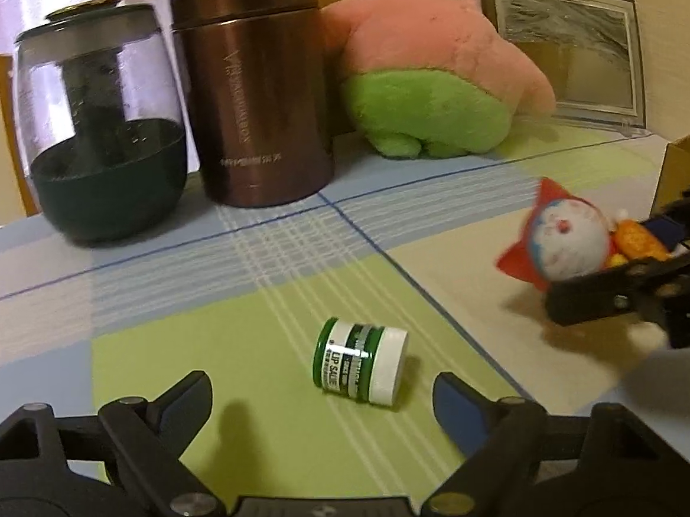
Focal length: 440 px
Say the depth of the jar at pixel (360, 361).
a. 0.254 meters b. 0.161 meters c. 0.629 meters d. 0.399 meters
b.

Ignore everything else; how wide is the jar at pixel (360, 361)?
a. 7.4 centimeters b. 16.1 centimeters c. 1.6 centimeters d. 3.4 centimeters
d.

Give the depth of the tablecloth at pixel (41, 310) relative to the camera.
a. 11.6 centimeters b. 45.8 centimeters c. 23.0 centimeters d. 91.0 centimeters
c.

